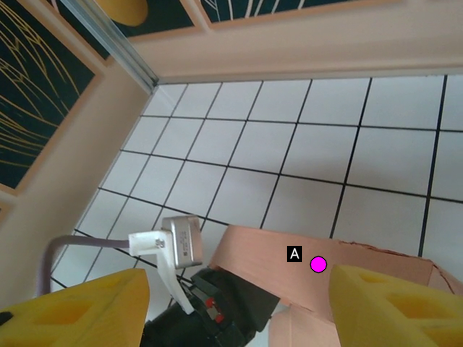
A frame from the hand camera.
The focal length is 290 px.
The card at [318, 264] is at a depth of 6.0 inches.
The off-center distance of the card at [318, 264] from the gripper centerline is 1.7 inches right.
